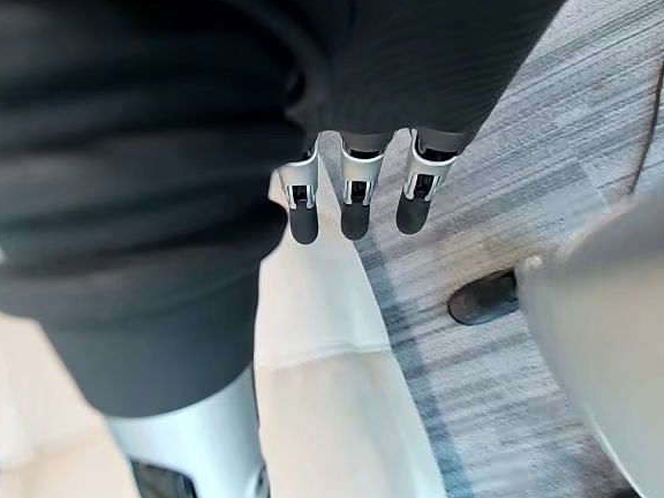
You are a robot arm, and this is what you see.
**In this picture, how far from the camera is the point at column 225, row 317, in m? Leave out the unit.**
0.061

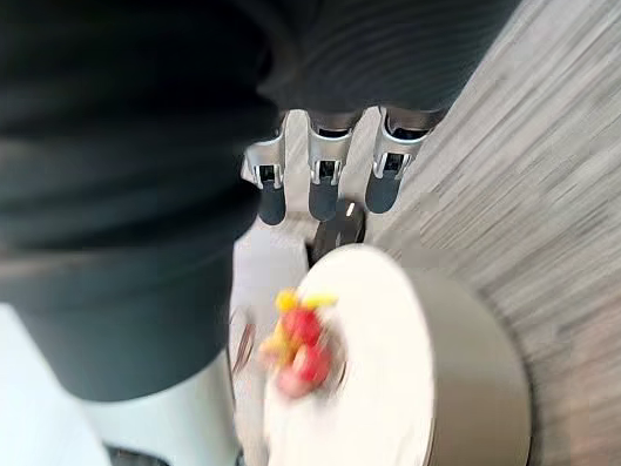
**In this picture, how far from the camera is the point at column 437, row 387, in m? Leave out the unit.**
0.484

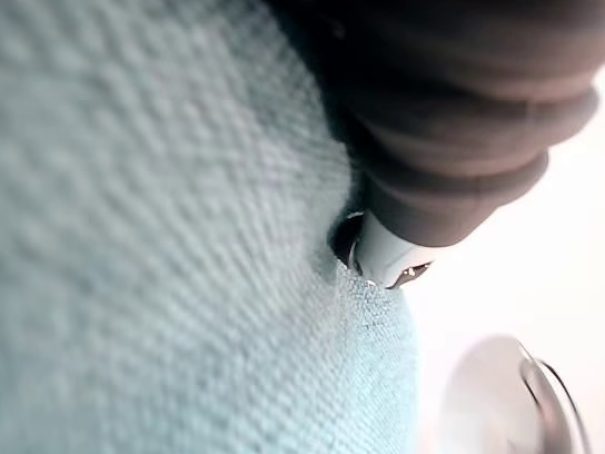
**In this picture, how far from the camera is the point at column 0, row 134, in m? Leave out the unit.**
0.043

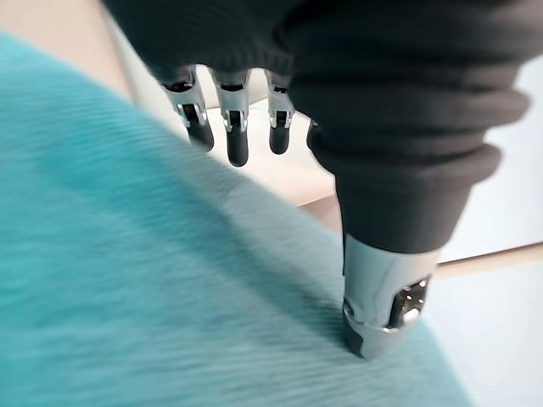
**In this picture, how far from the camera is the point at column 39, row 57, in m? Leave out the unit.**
0.080

